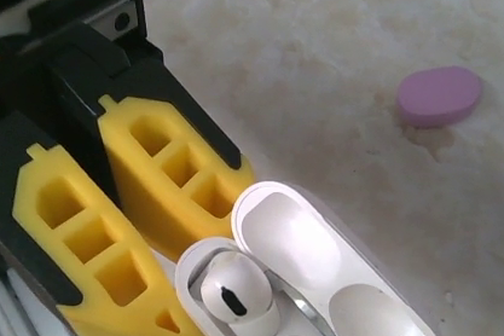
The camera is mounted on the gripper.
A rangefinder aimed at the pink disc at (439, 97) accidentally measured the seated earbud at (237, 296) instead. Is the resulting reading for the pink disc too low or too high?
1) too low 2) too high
1
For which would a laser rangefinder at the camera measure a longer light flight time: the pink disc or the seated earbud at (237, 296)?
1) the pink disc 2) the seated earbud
1
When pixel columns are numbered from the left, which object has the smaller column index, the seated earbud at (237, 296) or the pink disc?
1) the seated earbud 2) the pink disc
1
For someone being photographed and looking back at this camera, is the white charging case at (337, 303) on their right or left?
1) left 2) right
1
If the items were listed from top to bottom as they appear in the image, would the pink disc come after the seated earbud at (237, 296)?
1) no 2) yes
1
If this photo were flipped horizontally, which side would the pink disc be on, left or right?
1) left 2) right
1
